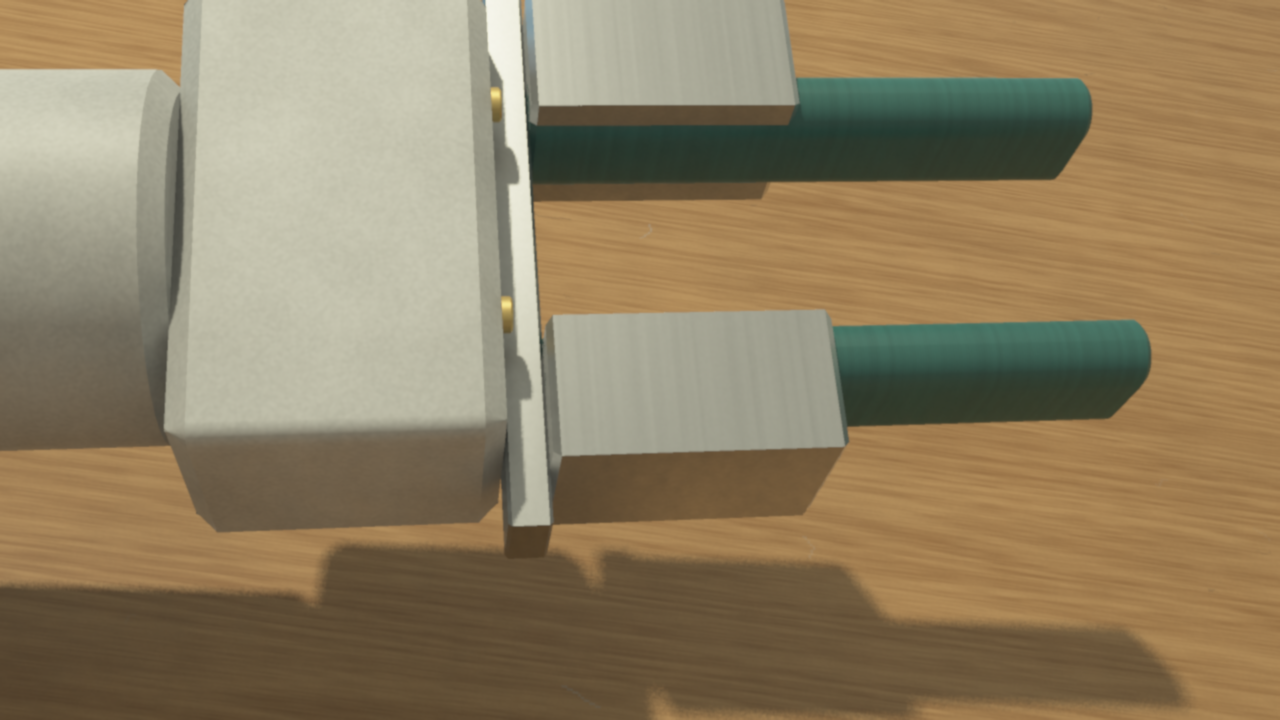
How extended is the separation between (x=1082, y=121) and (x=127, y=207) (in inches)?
5.61

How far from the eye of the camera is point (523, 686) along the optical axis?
27.8cm

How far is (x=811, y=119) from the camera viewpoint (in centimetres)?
24.2

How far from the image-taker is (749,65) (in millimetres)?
239

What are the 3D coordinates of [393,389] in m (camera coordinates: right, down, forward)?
(-0.032, 0.004, 0.205)

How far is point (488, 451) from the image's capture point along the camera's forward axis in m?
0.211

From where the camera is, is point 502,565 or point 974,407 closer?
point 974,407

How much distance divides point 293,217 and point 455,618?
10.0 centimetres

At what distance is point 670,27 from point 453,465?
0.248 feet

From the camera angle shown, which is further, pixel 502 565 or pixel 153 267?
pixel 502 565

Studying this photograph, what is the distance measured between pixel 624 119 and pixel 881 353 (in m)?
0.052

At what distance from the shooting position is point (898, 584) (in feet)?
1.028

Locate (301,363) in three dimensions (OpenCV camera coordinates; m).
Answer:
(-0.043, 0.000, 0.205)

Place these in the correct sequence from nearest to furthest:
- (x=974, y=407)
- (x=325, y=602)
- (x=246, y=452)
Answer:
(x=246, y=452) < (x=974, y=407) < (x=325, y=602)

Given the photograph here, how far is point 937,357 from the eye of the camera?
225mm

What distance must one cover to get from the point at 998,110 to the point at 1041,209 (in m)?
0.199

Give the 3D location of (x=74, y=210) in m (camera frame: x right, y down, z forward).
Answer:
(-0.072, -0.019, 0.202)

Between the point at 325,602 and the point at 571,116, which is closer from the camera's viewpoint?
the point at 571,116

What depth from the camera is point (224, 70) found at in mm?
222

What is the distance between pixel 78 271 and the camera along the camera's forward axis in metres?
0.202

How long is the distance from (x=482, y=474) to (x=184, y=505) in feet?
0.344

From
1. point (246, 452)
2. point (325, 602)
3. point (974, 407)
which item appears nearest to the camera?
point (246, 452)

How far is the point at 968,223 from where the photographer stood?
42.5 cm
